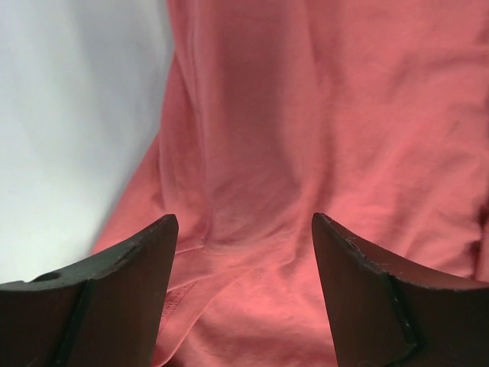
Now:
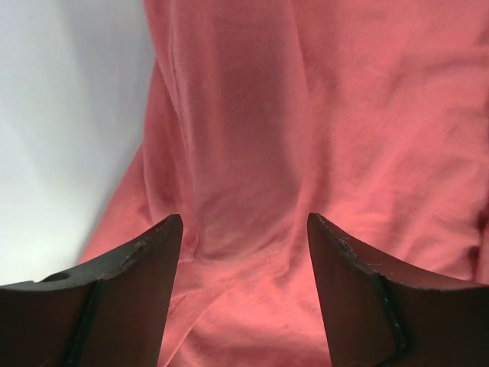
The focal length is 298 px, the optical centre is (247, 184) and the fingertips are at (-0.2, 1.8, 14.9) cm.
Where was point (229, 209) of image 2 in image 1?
[240, 195]
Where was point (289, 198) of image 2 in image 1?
[296, 187]
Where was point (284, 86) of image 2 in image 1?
[294, 79]
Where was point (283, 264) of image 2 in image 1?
[289, 253]
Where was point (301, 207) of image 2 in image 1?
[307, 198]
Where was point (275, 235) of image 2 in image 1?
[283, 222]
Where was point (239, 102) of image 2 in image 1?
[251, 93]
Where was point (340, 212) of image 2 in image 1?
[345, 203]
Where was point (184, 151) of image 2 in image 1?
[198, 139]
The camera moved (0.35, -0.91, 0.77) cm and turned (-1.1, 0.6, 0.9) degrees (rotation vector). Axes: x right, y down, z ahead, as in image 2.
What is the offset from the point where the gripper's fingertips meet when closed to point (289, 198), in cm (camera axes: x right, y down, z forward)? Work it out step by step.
Match in image 1: (296, 187)
Lens distortion: small
With the camera's turn undone = (296, 187) rotated by (1.1, -0.6, -0.9) degrees = (293, 181)
Shift in y = 181 - 198 = -17 px
Pixels from centre = 181 - 184 = -3 px
Depth = (focal length × move down - pixels from centre × move ahead) / shift = (298 × (-0.91) - (-3) × 0.77) / (-17) = (-271.18 - (-2.31)) / (-17) = -268.87 / (-17) = 15.8 cm
Right of the camera = (x - centre x) × depth / focal length = (289 - 247) × 15.8 / 298 = 2.2 cm
Down from the camera = (y - centre y) × depth / focal length = (198 - 184) × 15.8 / 298 = 0.7 cm
From the fingertips = (right, down, depth) - fingertips = (2.2, 0.7, 15.8) - (-0.2, 1.8, 14.9) = (2.4, -1.1, 0.9) cm
Is that point where the fingertips would close? maybe
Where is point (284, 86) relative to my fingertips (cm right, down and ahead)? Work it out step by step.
Match in image 1: (294, 79)
Lens distortion: small
With the camera's turn undone = (294, 79) rotated by (1.1, -0.6, -0.9) degrees = (289, 72)
Shift in y = 72 - 86 = -14 px
Pixels from centre = 72 - 184 = -112 px
Depth = (focal length × move down - pixels from centre × move ahead) / shift = (298 × (-0.91) - (-112) × 0.77) / (-14) = (-271.18 - (-86.24)) / (-14) = -184.94 / (-14) = 13.2 cm
Right of the camera = (x - centre x) × depth / focal length = (284 - 247) × 13.2 / 298 = 1.6 cm
Down from the camera = (y - centre y) × depth / focal length = (86 - 184) × 13.2 / 298 = -4.3 cm
From the fingertips = (right, down, depth) - fingertips = (1.6, -4.3, 13.2) - (-0.2, 1.8, 14.9) = (1.8, -6.1, -1.7) cm
Is that point where the fingertips would close? no
